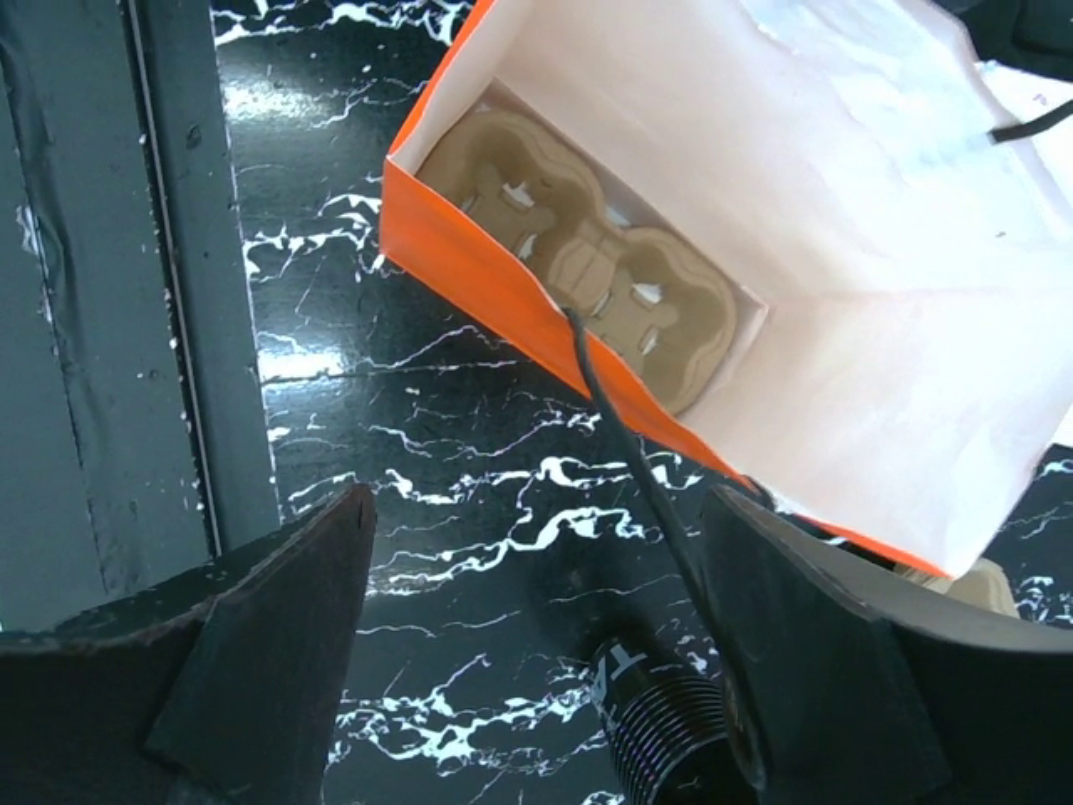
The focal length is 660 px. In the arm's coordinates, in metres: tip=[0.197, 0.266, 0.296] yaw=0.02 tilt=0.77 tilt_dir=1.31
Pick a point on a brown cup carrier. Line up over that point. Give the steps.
Brown cup carrier: pixel (658, 302)
Spot straight below the gripper: (427, 383)
Error right in the picture ~ 0.148 m
Error up in the picture ~ 0.050 m
Picture right, in the arm's axes = (cos(yaw), sin(yaw)) = (cos(0.02), sin(0.02)) = (1.000, 0.020)
Picture up, in the arm's axes = (-sin(yaw), cos(yaw)) = (-0.020, 1.000)
Move = error right * picture right + error up * picture up = 0.148 * (1.000, 0.020) + 0.050 * (-0.020, 1.000) = (0.147, 0.053) m
New position = tip + move = (0.197, 0.266) + (0.147, 0.053) = (0.344, 0.319) m
Distance to move = sqrt(0.147**2 + 0.053**2) = 0.156 m
Already lined up (within 0.02 m)? 0.156 >= 0.02, so no
